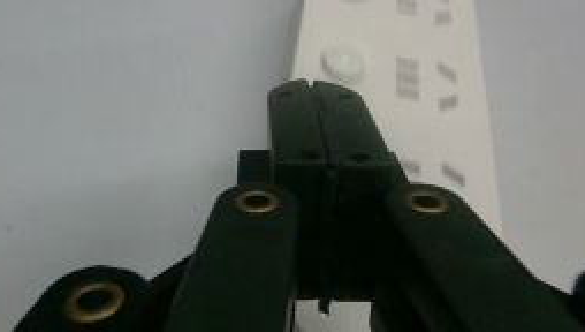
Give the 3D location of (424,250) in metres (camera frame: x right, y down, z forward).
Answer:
(0.018, 0.011, 0.069)

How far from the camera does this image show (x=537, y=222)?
0.617 feet

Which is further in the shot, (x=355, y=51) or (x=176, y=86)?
(x=176, y=86)

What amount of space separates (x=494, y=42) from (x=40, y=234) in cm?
21.2

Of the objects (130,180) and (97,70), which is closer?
(130,180)

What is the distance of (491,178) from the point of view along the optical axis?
6.14 inches

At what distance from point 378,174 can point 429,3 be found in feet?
0.455

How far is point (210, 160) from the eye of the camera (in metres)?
0.178

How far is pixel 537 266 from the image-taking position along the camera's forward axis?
178mm

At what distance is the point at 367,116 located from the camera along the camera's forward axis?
104 millimetres

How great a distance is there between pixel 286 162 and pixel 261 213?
1.3 cm

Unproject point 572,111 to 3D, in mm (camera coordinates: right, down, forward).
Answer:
(123, -24, 224)

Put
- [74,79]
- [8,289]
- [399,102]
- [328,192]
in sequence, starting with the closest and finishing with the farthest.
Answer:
[328,192] → [8,289] → [399,102] → [74,79]

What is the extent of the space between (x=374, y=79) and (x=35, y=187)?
0.118 m

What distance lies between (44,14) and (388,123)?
0.487 feet

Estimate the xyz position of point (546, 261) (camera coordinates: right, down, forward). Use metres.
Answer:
(0.089, 0.033, 0.180)

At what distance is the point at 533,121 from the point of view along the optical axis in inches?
8.53

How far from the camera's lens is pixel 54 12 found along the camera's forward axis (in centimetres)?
20.3

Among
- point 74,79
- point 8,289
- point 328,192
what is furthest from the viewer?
point 74,79

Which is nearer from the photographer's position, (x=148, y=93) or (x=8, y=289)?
(x=8, y=289)

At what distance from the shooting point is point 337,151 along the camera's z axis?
0.090 metres

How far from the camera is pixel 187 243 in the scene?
0.523 ft

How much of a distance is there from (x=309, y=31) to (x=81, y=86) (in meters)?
0.088
